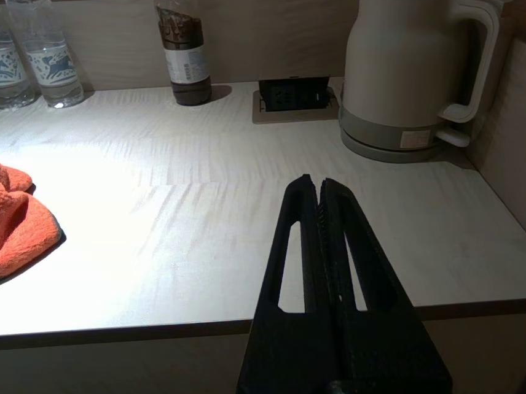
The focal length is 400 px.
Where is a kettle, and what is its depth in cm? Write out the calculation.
Location: (407, 51)
Opposite edges: (345, 64), (495, 81)
Size in the image = sqrt((495 - 345)^2 + (81 - 64)^2) = 151 px
Real size: about 16.9 cm
Depth = focal length * real size / size in the image = 400 * 16.9 / 151 = 44.8 cm
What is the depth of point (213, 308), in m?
0.333
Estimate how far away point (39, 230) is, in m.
0.389
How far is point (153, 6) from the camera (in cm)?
64.4
